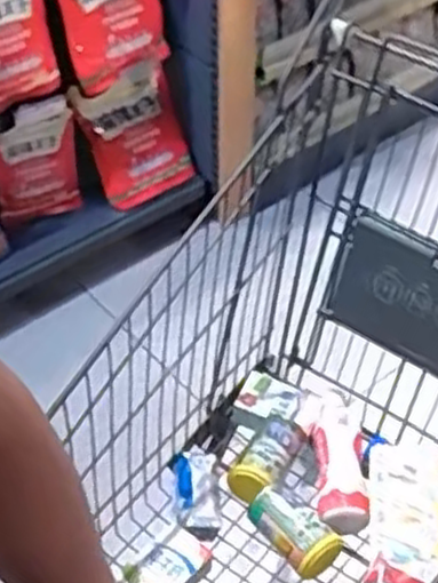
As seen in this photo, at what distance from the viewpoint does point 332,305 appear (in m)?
1.15

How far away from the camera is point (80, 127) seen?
1.87 metres

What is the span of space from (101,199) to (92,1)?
440mm

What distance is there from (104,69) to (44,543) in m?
1.43

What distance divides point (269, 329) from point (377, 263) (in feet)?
0.73

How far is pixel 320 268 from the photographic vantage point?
1.13 meters

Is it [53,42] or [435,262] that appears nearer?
[435,262]

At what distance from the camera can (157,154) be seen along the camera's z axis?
2.02 m

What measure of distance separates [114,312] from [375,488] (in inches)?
38.78

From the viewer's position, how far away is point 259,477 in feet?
3.50

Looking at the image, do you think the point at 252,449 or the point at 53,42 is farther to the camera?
the point at 53,42

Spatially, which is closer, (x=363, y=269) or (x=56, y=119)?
(x=363, y=269)

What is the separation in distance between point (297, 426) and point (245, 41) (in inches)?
36.86

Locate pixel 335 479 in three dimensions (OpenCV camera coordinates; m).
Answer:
(0.145, 0.235, 1.064)

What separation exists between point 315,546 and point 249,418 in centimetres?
21.1

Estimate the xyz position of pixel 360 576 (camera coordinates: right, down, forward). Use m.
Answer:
(0.169, 0.341, 1.007)

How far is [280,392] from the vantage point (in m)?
1.16

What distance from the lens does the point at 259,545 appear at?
1045mm

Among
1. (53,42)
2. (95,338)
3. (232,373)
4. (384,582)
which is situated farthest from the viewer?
(95,338)

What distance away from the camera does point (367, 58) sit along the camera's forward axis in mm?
989

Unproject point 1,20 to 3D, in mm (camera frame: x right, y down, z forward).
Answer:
(-364, -455, 1554)

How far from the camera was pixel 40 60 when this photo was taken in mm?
1642

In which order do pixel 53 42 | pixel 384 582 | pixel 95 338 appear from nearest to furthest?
pixel 384 582, pixel 53 42, pixel 95 338
